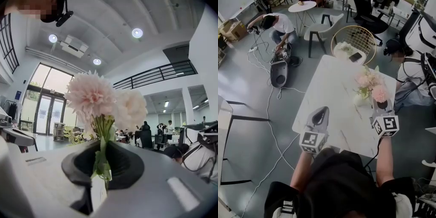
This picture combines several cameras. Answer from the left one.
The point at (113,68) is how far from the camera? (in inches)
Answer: 179.1 in
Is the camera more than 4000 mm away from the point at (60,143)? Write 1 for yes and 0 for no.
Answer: 0
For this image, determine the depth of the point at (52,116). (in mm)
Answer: 3138 mm
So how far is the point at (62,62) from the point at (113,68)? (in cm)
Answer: 375.9 cm
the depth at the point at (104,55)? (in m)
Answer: 4.177 m
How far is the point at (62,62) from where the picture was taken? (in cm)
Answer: 323.9 cm
